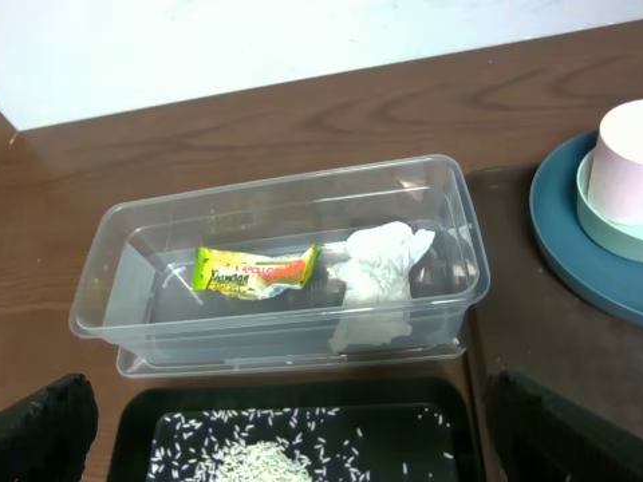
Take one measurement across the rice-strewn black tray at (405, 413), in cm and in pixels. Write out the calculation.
Physical span ~ 28.2 cm
Edge pixels: (118, 430), (469, 430)
Apparent span = 469 - 118 = 351 px
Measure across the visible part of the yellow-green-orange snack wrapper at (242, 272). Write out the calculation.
Physical span ~ 12.1 cm
Edge pixels: (193, 274), (311, 271)
Apparent span = sqrt((311 - 193)**2 + (274 - 271)**2) = 118 px
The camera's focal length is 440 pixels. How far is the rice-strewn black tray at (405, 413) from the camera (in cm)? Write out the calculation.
Depth = focal length * physical span / apparent span = 440 * 28.2 / 351 = 35.4 cm
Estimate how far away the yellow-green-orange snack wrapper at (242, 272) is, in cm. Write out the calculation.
Depth = focal length * physical span / apparent span = 440 * 12.1 / 118 = 45.1 cm
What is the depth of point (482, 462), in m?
0.307
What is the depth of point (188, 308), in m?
0.437
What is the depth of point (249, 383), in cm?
38.6
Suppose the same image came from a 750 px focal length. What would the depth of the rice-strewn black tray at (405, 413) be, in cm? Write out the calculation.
Depth = focal length * physical span / apparent span = 750 * 28.2 / 351 = 60.3 cm
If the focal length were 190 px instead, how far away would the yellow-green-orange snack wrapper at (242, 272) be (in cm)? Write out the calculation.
Depth = focal length * physical span / apparent span = 190 * 12.1 / 118 = 19.5 cm
